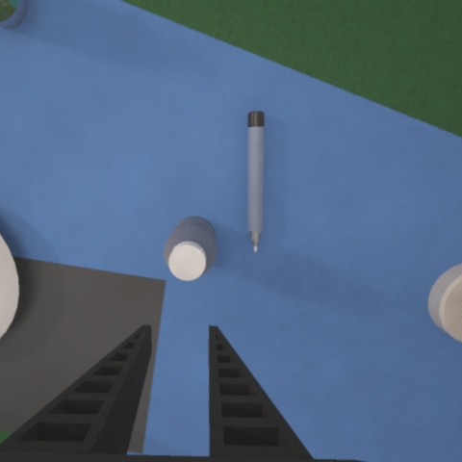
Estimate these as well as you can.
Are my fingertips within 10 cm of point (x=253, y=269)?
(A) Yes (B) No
(B)
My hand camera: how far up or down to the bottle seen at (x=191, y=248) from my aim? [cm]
up by 1.7 cm
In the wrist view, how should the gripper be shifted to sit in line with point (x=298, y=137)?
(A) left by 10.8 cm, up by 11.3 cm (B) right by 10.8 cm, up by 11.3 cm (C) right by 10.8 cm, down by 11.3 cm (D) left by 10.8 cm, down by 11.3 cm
(B)
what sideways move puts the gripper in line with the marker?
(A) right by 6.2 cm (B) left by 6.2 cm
(A)
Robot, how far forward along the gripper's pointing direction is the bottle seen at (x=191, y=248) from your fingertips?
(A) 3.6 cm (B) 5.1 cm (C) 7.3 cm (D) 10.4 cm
(D)
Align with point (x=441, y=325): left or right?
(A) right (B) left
(A)
